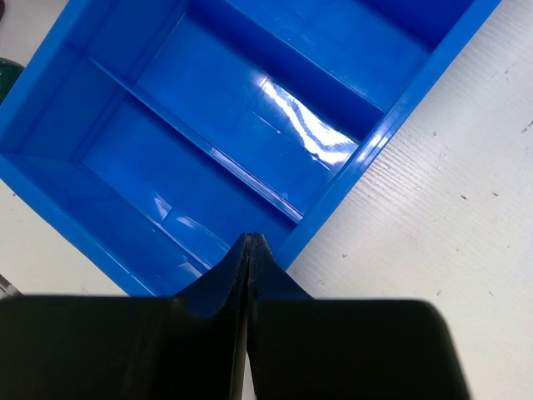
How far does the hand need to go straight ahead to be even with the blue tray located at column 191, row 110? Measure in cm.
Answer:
14.4
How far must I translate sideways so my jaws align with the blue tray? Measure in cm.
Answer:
5.5 to the left
